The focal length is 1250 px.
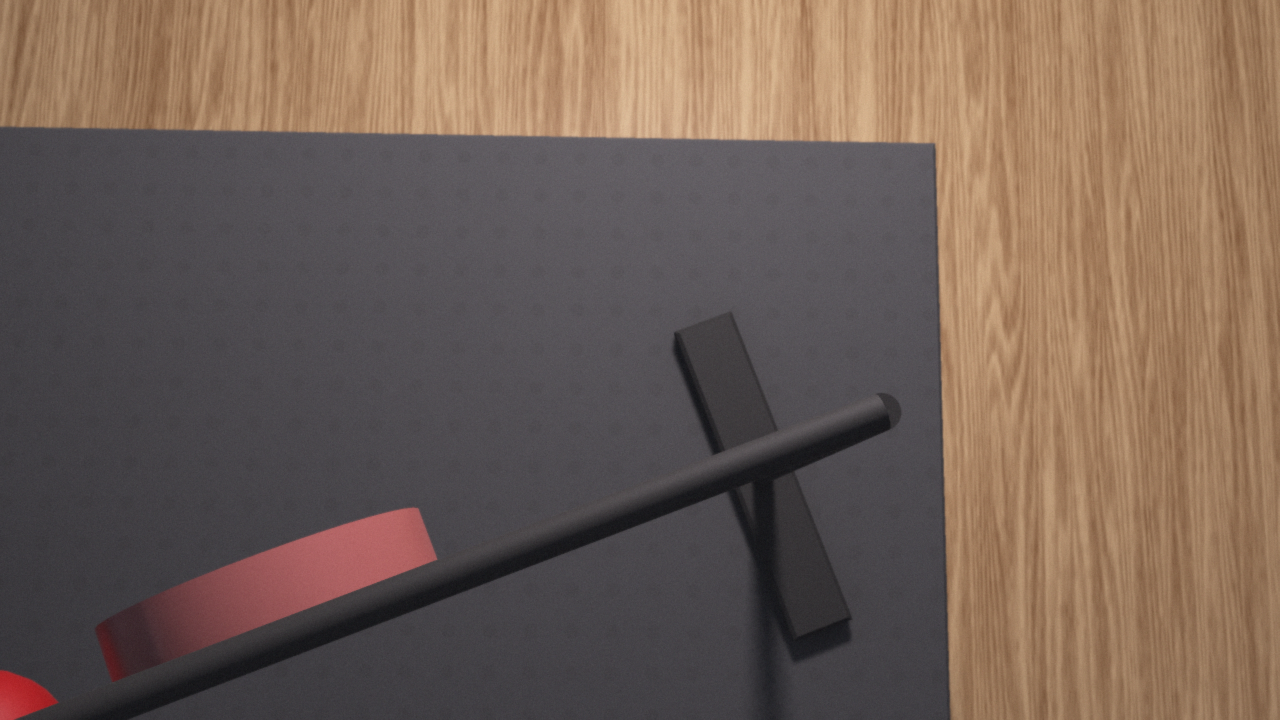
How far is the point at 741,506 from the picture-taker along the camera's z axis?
60.7 cm

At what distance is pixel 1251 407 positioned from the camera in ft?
4.117

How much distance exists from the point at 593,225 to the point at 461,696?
24.0cm

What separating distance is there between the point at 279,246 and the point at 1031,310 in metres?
0.859

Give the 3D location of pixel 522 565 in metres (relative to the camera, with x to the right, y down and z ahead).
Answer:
(-0.031, 0.054, 0.327)

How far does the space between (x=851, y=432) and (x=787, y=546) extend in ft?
0.908

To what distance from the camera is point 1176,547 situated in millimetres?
1232

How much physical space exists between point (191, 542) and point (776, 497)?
284 mm

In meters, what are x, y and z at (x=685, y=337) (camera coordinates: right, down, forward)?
(0.022, -0.011, 0.614)

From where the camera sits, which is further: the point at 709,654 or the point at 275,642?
the point at 709,654

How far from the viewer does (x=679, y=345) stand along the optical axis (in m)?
0.617

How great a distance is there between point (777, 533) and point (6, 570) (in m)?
0.371

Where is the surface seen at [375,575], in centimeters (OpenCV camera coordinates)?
(-7.5, 6.1, 35.4)

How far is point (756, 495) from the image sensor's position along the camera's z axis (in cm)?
60.3

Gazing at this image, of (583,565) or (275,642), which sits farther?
(583,565)

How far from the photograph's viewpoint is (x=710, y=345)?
2.014 feet

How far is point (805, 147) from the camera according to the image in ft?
2.109

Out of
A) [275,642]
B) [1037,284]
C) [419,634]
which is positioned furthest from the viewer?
[1037,284]

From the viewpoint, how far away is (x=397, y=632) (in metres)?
0.601

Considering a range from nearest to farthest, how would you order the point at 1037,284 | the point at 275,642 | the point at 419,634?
the point at 275,642 < the point at 419,634 < the point at 1037,284

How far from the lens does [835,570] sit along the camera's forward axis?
2.004 ft

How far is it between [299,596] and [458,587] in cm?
4.8

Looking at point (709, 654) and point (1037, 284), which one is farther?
point (1037, 284)
